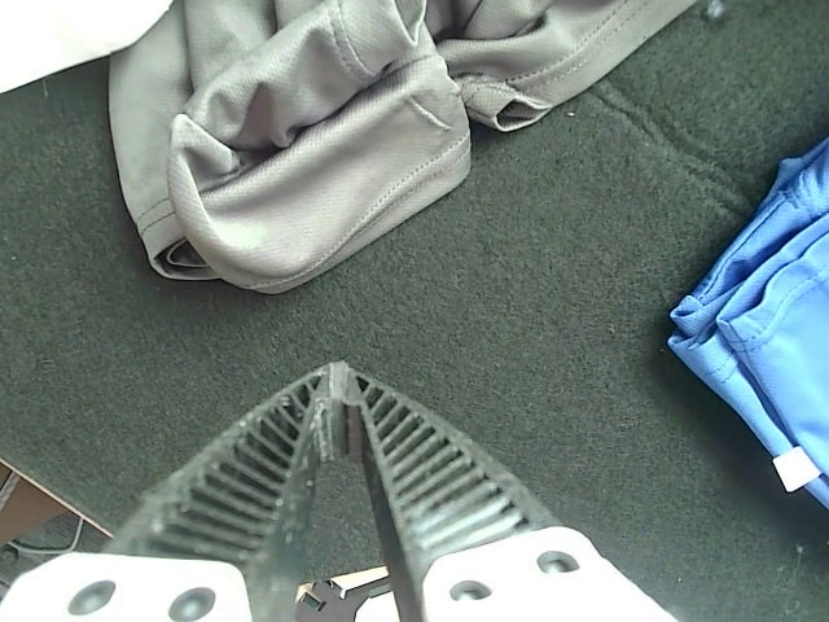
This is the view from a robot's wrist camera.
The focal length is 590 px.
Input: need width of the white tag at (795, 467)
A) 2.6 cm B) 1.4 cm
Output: B
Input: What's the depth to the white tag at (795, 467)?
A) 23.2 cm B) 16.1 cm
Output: A
